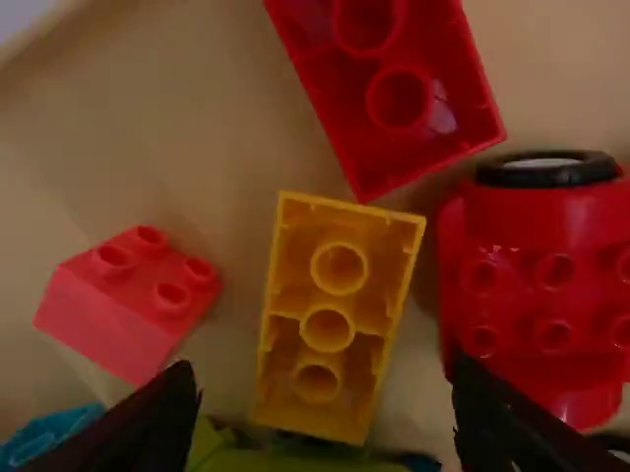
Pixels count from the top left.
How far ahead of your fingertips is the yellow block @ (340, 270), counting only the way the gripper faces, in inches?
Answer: 0.3 in
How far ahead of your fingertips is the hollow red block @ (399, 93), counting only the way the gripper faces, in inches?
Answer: 0.4 in
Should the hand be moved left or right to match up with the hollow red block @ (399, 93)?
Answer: right
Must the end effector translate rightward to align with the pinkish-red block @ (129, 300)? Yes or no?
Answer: no
